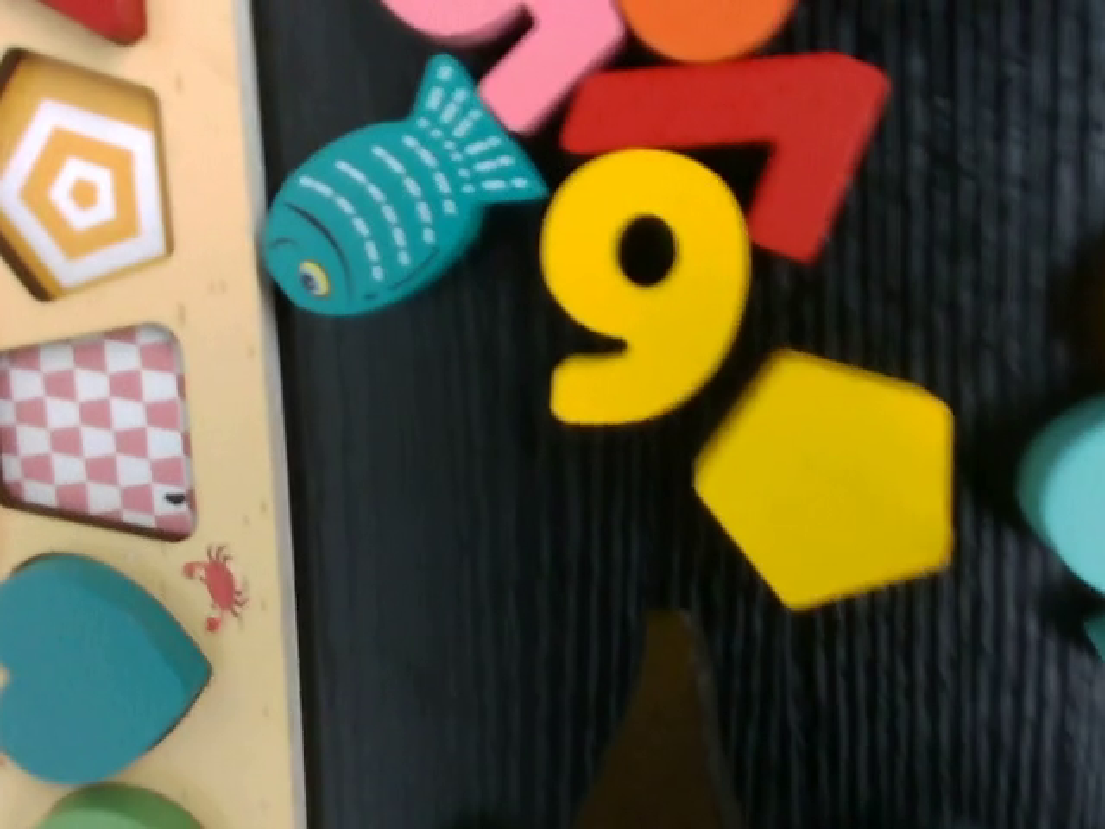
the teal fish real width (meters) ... 0.023
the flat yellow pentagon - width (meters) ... 0.034
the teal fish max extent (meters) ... 0.038
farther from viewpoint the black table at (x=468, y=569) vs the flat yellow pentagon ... black table
